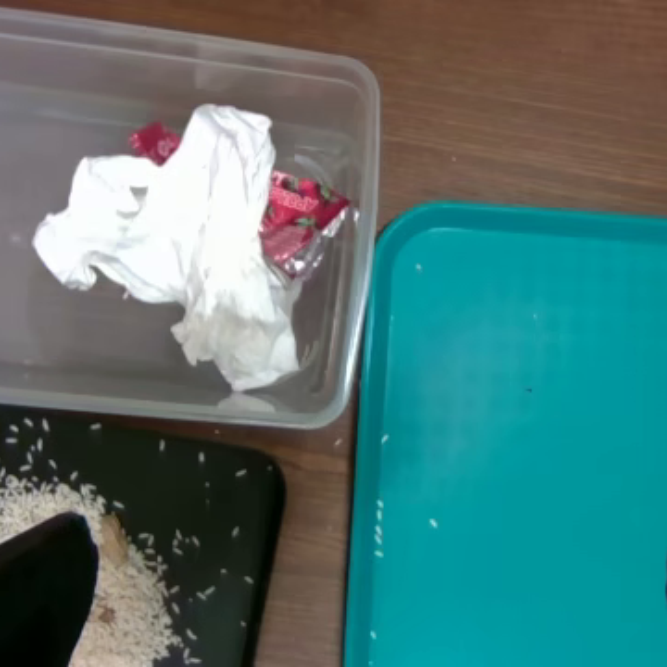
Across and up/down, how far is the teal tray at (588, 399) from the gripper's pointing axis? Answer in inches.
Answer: Right: 5.3 in, down: 5.6 in.
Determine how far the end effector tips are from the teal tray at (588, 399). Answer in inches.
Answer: 13.1 in.
